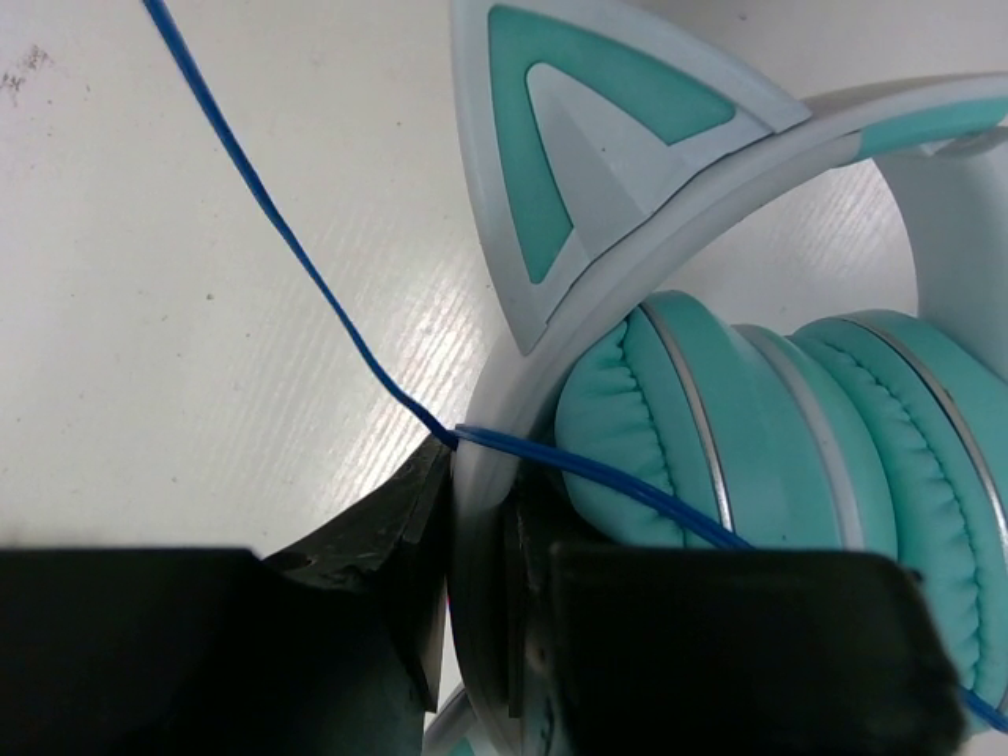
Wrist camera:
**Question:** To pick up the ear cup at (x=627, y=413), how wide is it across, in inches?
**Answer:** 1.6 inches.

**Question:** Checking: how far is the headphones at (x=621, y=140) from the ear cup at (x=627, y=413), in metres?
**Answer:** 0.040 metres.

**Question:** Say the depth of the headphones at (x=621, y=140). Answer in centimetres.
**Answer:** 8.7 centimetres.

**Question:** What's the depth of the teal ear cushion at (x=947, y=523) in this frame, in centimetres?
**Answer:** 9.5 centimetres.

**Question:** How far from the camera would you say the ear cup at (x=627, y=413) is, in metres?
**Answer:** 0.095 metres.

